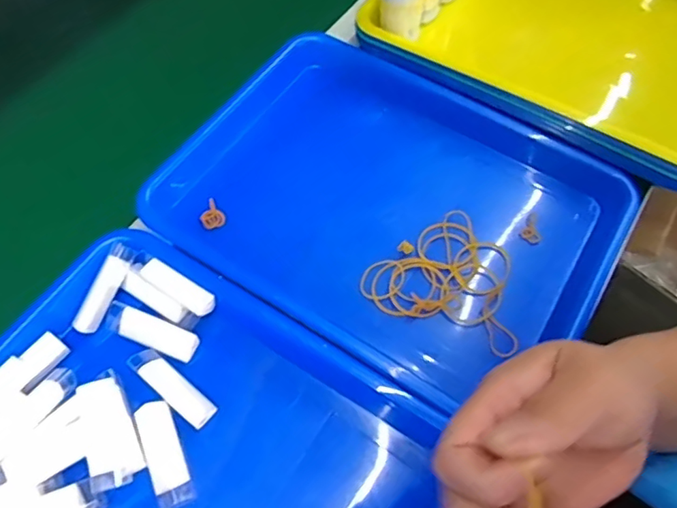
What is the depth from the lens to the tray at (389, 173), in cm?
45.1
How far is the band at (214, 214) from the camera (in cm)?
43.5
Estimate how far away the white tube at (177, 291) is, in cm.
39.4
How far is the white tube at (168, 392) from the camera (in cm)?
36.4
